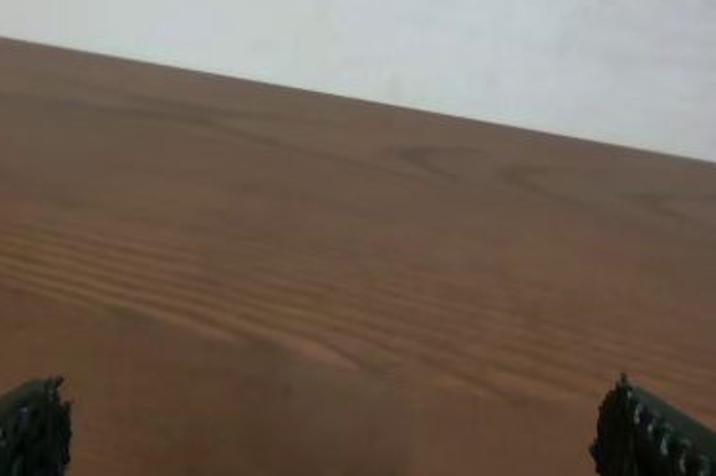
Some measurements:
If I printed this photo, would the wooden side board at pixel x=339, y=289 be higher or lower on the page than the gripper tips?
The wooden side board at pixel x=339, y=289 is higher in the photo.
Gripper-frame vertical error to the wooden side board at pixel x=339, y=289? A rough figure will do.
In the gripper's frame, the vertical correction needed to align with the wooden side board at pixel x=339, y=289 is 0.14 m down.
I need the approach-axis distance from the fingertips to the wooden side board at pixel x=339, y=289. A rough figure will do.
For the fingertips to be even with the wooden side board at pixel x=339, y=289, the arm must advance 0.24 m.
